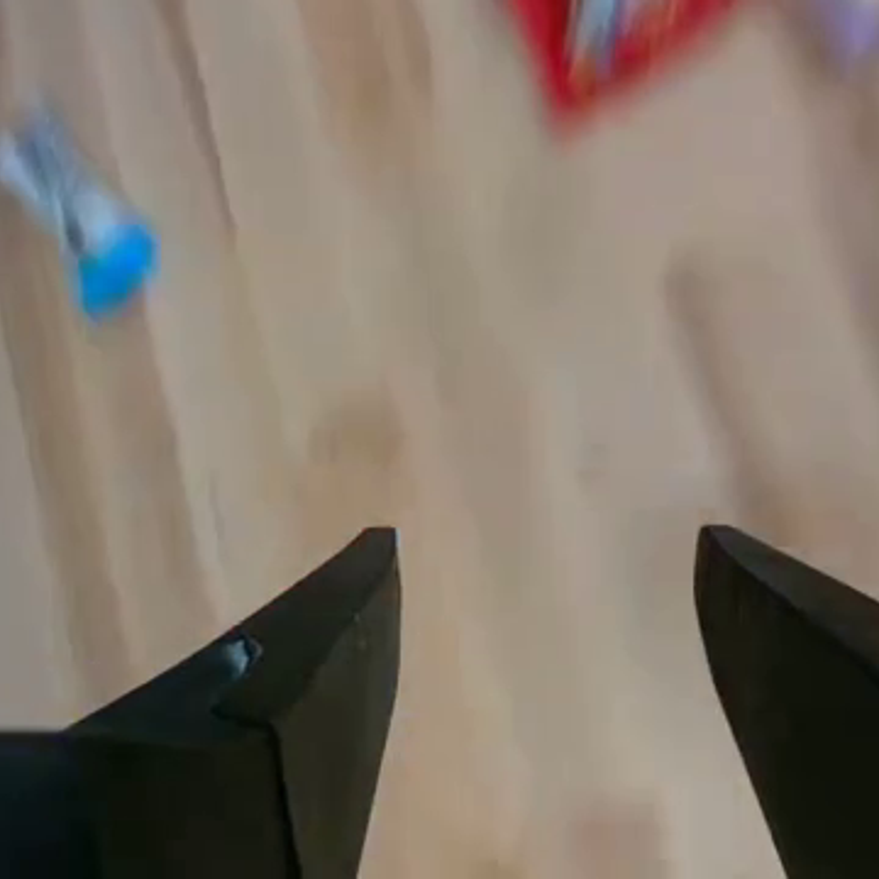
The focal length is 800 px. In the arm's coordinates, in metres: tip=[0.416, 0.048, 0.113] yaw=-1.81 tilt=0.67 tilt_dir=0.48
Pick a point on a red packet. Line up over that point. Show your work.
Red packet: at (577, 76)
Spot straight below the gripper: (730, 556)
Error right in the image ≈ -0.035 m
Error up in the image ≈ 0.137 m
Image right, in the arm's axes = (cos(yaw), sin(yaw)) = (cos(-1.81), sin(-1.81)) = (-0.237, -0.972)
Image up, in the arm's axes = (-sin(yaw), cos(yaw)) = (0.972, -0.237)
Move = error right × image right + error up × image up = -0.035 × (-0.237, -0.972) + 0.137 × (0.972, -0.237) = (0.141, 0.002) m
Target = tip + move = (0.416, 0.048) + (0.141, 0.002) = (0.557, 0.050) m
Distance to move = √(0.141² + 0.002²) = 0.141 m
Lined up to begin with (within 0.02 m)? 0.141 ≥ 0.02, so no
